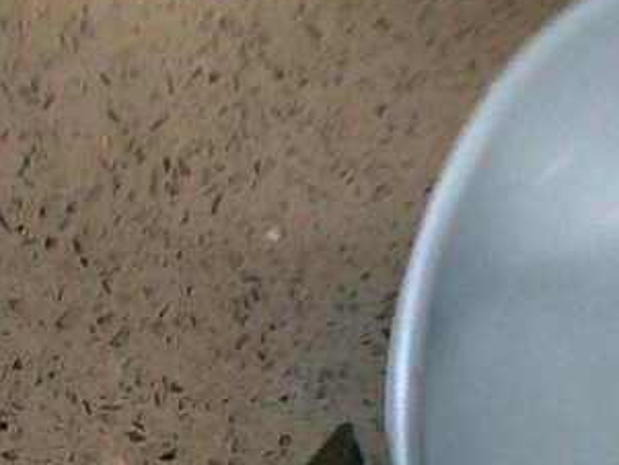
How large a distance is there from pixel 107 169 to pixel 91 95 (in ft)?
0.04

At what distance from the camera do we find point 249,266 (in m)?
0.15

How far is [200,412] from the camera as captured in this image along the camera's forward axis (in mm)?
139

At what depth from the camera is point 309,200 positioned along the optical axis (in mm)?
151

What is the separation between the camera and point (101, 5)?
15.2 centimetres

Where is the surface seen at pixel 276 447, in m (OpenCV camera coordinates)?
(-0.005, 0.036, 0.140)

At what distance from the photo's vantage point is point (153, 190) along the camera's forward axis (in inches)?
5.74

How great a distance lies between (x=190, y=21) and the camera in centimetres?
15.4

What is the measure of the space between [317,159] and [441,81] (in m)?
0.03

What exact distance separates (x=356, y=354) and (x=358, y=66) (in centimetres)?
5.5

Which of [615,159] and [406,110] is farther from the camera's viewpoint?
[406,110]

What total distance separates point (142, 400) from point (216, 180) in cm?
4.0

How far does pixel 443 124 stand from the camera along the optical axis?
0.16 meters

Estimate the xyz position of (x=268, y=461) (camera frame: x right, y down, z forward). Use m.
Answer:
(-0.007, 0.039, 0.139)

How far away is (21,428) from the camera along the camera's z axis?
133 mm

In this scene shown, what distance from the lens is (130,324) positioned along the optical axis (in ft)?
0.46

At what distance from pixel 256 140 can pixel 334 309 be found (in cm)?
3.3

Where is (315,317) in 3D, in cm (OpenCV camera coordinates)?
(0.1, 1.5, 14.6)

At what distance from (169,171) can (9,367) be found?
0.04 m

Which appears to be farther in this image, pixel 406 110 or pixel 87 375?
pixel 406 110
